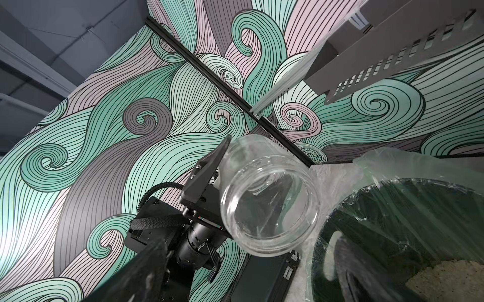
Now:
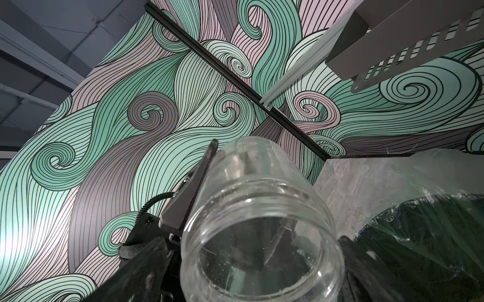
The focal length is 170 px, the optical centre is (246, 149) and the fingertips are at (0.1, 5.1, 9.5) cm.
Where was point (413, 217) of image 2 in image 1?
[368, 200]
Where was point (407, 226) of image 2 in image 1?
[365, 208]
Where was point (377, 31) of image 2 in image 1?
[342, 57]
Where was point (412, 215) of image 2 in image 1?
[367, 199]
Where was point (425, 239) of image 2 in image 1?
[379, 219]
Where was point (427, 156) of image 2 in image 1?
[377, 152]
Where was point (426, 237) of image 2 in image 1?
[379, 217]
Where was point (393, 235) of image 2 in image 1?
[354, 216]
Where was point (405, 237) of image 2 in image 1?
[363, 217]
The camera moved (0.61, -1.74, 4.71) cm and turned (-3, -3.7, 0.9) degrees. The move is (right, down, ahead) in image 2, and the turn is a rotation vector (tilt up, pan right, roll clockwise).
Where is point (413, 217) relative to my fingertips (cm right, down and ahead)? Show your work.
Same point in image 1: (368, 200)
Lens distortion: small
Corrected for the turn = (368, 200) rotated by (3, 3.7, -0.9) degrees = (384, 191)
Parallax in x = 384 − 413 = -29 px
Pixels from centre = 384 − 246 = 138 px
Depth = (focal length × move right − pixels from centre × move ahead) / parallax = (170 × 0.61 − 138 × 4.71) / (-29) = (103.7 − 649.98) / (-29) = -546.28 / (-29) = 18.8 cm
Right of the camera ≈ 18.5 cm
Down from the camera ≈ 7.1 cm
From the fingertips = (right, down, depth) − fingertips = (18.5, 7.1, 18.8) − (0.1, 5.1, 9.5) = (18.4, 2.0, 9.3) cm
Would the fingertips close on that exact spot? no
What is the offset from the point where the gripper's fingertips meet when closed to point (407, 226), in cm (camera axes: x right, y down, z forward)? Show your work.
Same point in image 1: (365, 208)
Lens distortion: small
Corrected for the turn = (365, 208) rotated by (3, 3.7, -0.9) degrees = (381, 199)
Parallax in y = 199 − 226 = -27 px
Pixels from centre = 199 − 149 = 50 px
Depth = (focal length × move down − pixels from centre × move ahead) / parallax = (170 × (-1.74) − 50 × 4.71) / (-27) = (-295.8 − 235.5) / (-27) = -531.3 / (-27) = 19.7 cm
Right of the camera ≈ 18.8 cm
Down from the camera ≈ 8.4 cm
From the fingertips = (right, down, depth) − fingertips = (18.8, 8.4, 19.7) − (0.1, 5.1, 9.5) = (18.7, 3.3, 10.2) cm
Would the fingertips close on that exact spot? no
